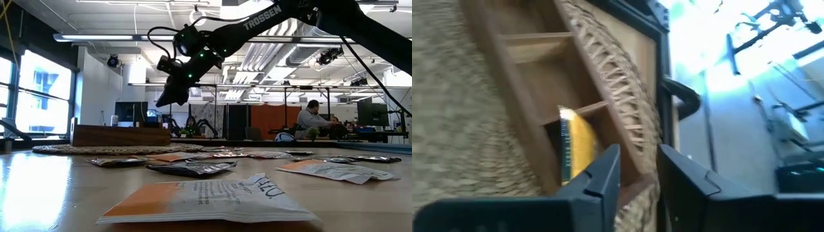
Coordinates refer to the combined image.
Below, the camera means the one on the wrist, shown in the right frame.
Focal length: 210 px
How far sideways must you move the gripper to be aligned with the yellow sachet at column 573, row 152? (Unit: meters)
left by 0.045 meters
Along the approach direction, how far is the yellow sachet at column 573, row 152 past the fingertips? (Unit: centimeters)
about 3.6 centimeters
